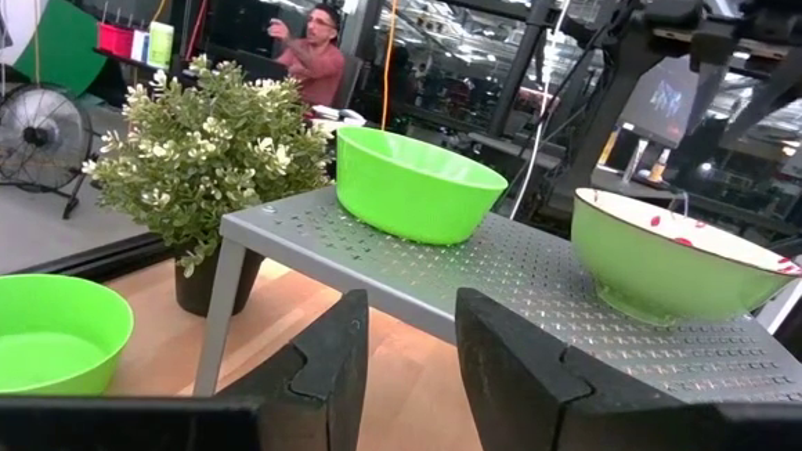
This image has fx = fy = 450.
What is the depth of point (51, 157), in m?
2.279
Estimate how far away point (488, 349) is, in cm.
8.0
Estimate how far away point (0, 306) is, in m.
0.306
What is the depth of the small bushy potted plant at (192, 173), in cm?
34.4
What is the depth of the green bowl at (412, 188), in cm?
28.7
